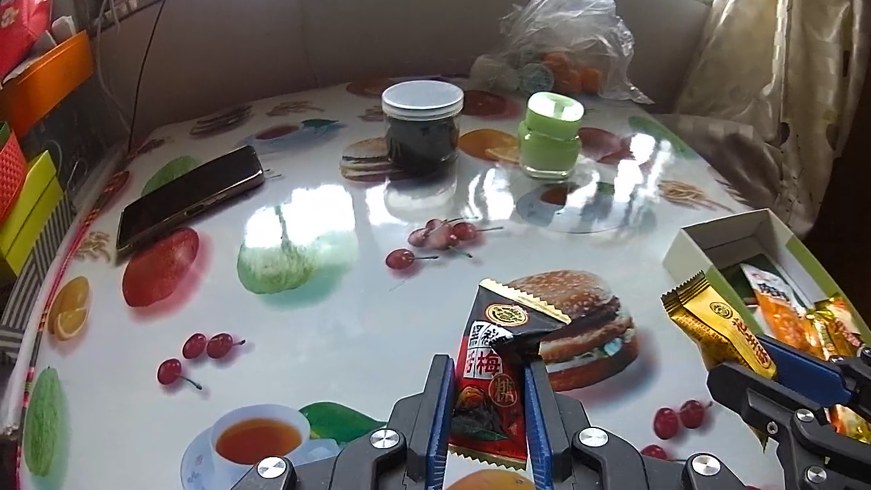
Input: If you edit the photo so the green jar and the phone trade places, would the phone then be on the right or left of the green jar? Format: JSON
Output: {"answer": "right"}
Input: In a left-right mirrored copy of the photo, which side of the phone is the white lid on, left or right? Format: JSON
Output: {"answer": "left"}
Input: If you spun the picture half a turn, which of the phone or the white lid would sit higher in the frame? Format: JSON
Output: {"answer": "the phone"}
